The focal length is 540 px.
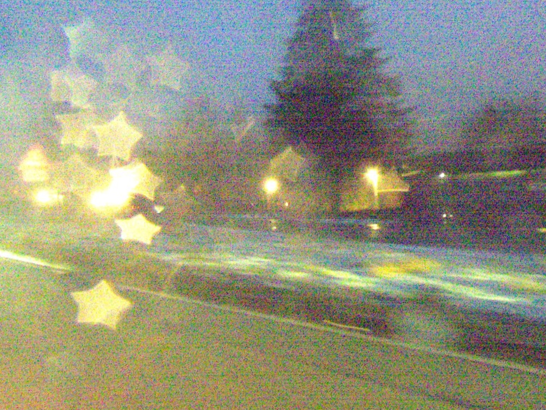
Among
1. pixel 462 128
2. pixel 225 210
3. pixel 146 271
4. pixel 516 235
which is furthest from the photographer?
pixel 462 128

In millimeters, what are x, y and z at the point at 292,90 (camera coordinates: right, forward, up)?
(1526, 40968, 8452)

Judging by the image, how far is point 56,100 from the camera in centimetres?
3853

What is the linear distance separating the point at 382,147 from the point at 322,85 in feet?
24.9

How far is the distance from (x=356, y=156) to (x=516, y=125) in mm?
37671

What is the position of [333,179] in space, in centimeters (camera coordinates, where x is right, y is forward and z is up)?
(498, 4367, 202)

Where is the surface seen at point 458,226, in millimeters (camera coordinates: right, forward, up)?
(10110, 28579, -1143)

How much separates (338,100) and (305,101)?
3043mm

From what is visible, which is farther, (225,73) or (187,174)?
(187,174)

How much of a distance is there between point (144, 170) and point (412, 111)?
36636 mm

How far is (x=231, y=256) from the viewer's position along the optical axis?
42.4 feet

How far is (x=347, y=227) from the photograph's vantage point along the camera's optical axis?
31.2m

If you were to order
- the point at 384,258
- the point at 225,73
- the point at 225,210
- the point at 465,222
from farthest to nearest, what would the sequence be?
the point at 225,210, the point at 465,222, the point at 384,258, the point at 225,73

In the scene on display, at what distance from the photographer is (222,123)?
187 feet

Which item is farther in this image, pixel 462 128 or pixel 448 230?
pixel 462 128

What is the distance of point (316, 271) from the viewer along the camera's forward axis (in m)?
10.4

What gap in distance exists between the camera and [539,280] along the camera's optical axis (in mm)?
9193

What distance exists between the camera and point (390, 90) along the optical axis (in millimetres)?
40989

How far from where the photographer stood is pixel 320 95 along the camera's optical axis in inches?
1558

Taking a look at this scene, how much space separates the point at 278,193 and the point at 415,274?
43283mm

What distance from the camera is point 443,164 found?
109ft

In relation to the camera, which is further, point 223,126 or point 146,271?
point 223,126

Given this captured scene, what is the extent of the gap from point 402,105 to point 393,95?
111 inches
